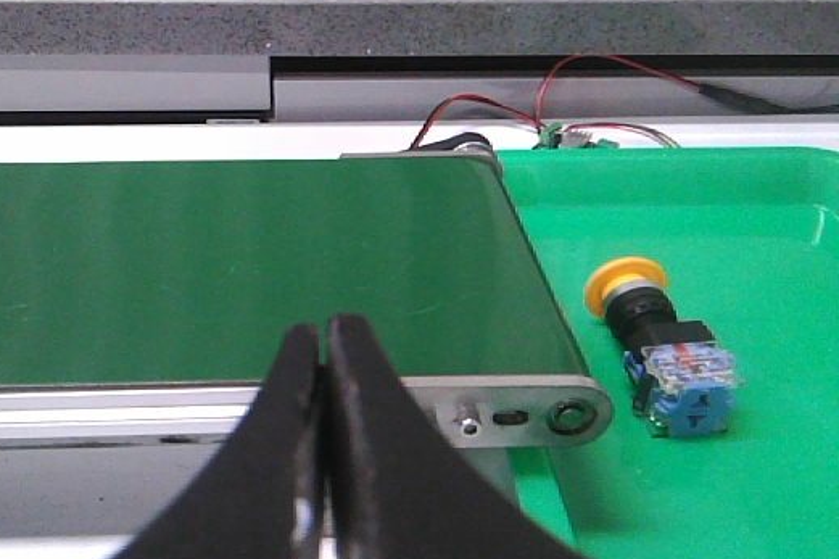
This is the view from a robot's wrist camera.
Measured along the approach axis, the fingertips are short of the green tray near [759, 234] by 0.314 m.
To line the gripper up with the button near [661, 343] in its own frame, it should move 0.137 m to the right and 0.113 m down.
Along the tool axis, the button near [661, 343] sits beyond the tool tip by 0.185 m.
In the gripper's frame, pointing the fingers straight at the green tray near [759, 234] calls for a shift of 0.244 m to the right and 0.124 m down.
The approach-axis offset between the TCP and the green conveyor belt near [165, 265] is 0.183 m.
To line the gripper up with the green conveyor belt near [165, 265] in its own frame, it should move 0.065 m to the left and 0.077 m down.
